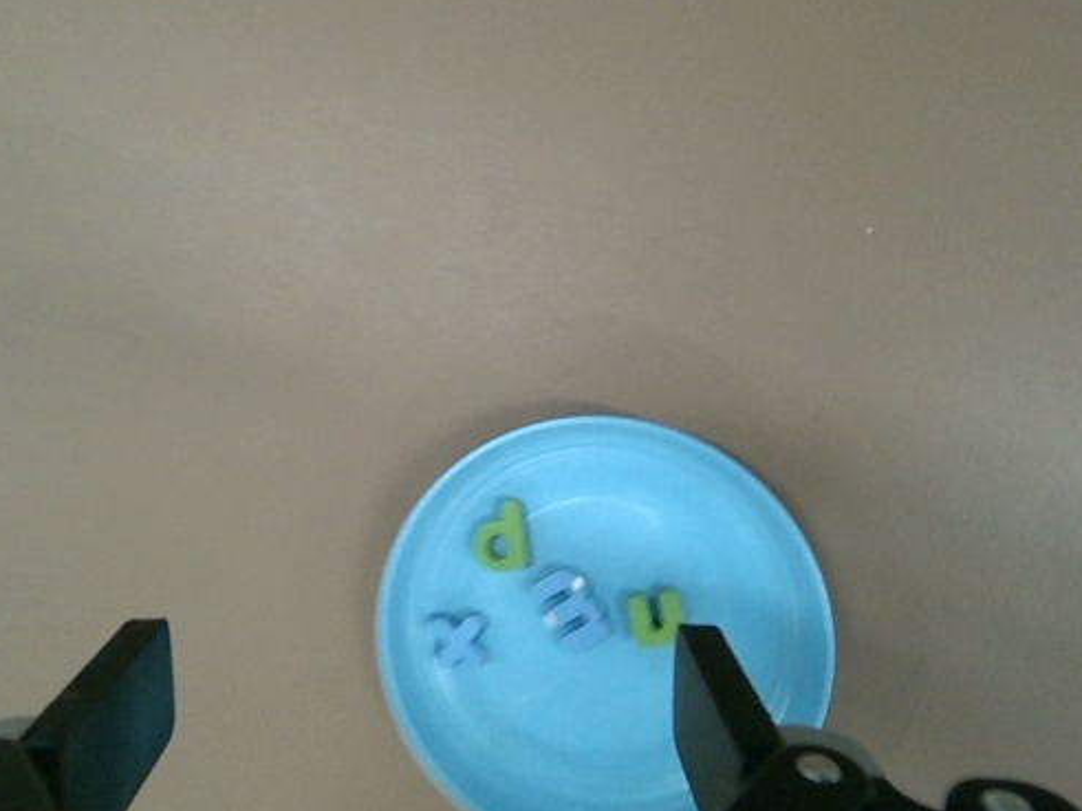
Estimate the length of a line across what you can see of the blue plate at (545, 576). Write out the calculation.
Physical size ≈ 20.1 cm
Edges: (419, 763), (769, 492)
Size in pixels = √((769 - 419)² + (763 - 492)²) = 443 px
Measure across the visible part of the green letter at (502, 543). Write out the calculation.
Physical size ≈ 3.1 cm
Edges: (502, 503), (502, 569)
Size in pixels = 569 - 503 = 66 px
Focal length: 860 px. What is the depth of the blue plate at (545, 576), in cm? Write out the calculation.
Depth = focal length · physical size / size in pixels = 860 · 20.1 / 443 = 39.0 cm
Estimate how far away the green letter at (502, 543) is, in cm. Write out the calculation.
Depth = focal length · physical size / size in pixels = 860 · 3.1 / 66 = 40.4 cm
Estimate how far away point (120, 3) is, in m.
0.443
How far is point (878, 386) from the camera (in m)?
0.381
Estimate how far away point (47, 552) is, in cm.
45.1
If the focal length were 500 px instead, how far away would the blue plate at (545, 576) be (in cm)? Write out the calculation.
Depth = focal length · physical size / size in pixels = 500 · 20.1 / 443 = 22.7 cm
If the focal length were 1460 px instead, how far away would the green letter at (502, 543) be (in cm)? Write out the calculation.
Depth = focal length · physical size / size in pixels = 1460 · 3.1 / 66 = 68.6 cm
